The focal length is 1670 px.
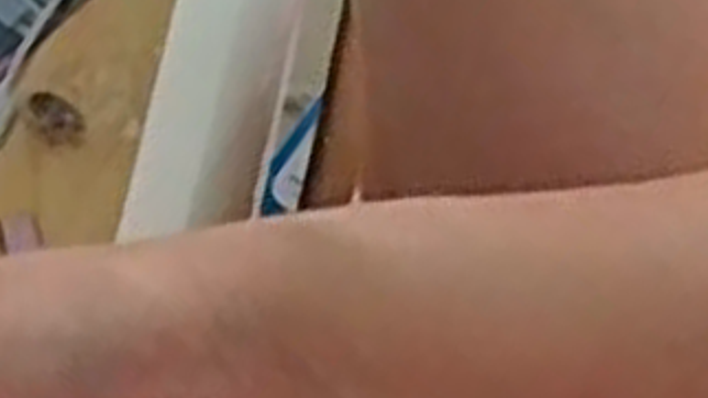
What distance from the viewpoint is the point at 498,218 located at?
334mm

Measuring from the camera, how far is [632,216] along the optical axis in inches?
13.03

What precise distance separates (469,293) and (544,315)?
0.015m

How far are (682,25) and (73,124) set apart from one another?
279 millimetres

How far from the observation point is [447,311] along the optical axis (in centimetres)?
32.7

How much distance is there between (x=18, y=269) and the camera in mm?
333

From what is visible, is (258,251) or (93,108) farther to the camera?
(93,108)

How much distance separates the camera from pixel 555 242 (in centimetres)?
32.9

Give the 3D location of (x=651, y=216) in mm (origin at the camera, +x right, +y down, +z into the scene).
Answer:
(58, 3, 331)

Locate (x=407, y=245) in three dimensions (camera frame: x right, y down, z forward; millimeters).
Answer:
(11, 9, 331)

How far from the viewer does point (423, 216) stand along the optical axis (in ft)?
1.092

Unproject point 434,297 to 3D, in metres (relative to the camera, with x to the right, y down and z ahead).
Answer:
(0.016, 0.019, 0.327)

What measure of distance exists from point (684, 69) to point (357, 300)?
9.0cm

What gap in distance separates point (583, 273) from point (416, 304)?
0.033 m

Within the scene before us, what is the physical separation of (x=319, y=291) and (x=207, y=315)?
0.023 metres

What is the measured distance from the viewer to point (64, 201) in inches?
22.77

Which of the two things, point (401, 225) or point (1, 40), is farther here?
point (1, 40)

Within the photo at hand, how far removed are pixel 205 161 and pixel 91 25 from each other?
18.0 centimetres

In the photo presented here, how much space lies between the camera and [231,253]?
13.00 inches

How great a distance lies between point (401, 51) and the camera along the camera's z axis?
0.408m
